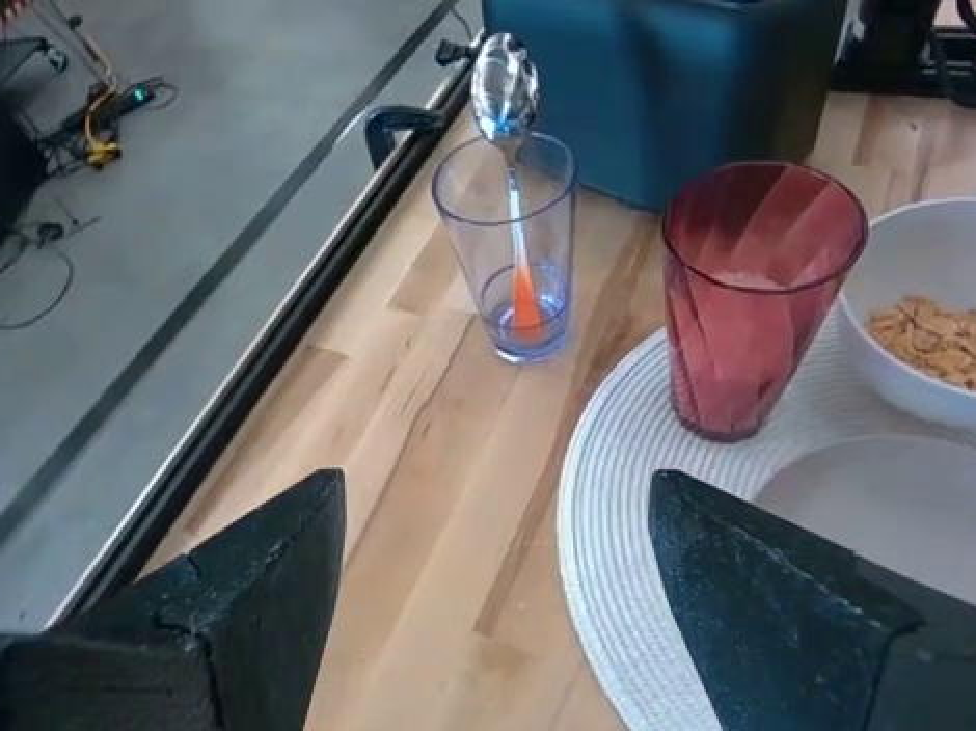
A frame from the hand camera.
The gripper is lined up with the spoon once it moves 1 inch to the right and 3 inches up.
Centering the tool tip on the translucent pink cup calls for a sideways translation of 6 inches to the right.
The translucent pink cup is at a depth of 14 inches.
